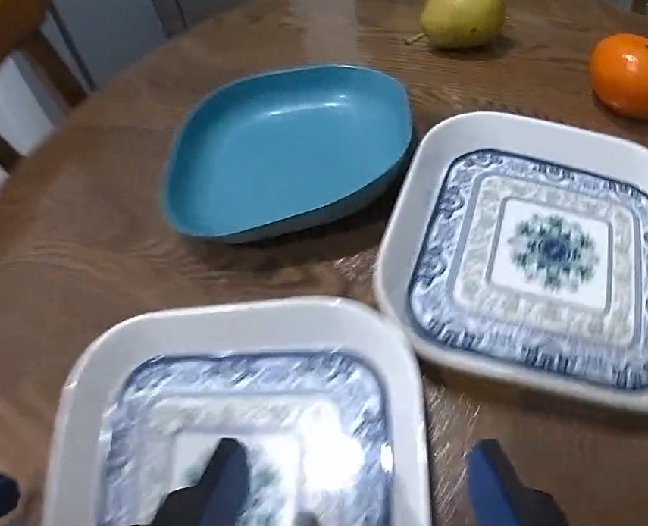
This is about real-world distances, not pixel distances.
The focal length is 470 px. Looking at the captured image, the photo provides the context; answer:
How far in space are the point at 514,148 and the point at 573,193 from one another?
40mm

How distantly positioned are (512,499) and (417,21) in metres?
0.377

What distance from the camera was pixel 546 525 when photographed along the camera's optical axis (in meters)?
0.072

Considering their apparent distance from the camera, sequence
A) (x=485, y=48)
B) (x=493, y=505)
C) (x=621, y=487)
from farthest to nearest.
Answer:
1. (x=485, y=48)
2. (x=621, y=487)
3. (x=493, y=505)

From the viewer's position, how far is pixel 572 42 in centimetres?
31.2

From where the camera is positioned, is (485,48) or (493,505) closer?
(493,505)

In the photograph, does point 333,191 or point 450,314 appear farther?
point 333,191

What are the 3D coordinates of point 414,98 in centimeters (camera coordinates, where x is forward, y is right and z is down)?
(28.2, 5.6, -10.6)

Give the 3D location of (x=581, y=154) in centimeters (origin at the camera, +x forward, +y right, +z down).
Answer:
(21.7, 13.4, -6.1)

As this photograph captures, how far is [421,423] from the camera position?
14.3 centimetres

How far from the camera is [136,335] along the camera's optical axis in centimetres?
19.2

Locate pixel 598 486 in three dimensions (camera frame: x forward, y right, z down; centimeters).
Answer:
(13.4, 9.9, 7.8)

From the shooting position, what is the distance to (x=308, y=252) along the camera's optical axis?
0.221 meters

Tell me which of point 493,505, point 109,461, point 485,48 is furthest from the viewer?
point 485,48

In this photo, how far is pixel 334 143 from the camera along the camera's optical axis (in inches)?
10.23

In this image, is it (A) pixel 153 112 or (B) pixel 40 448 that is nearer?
(B) pixel 40 448

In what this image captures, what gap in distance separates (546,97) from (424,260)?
162mm

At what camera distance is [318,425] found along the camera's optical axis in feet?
0.548

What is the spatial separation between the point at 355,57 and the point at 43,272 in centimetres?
26.0

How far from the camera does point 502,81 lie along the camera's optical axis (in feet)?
0.930

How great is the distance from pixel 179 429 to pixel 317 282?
8.8 centimetres

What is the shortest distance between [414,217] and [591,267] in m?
0.084

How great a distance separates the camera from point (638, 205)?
0.201 m
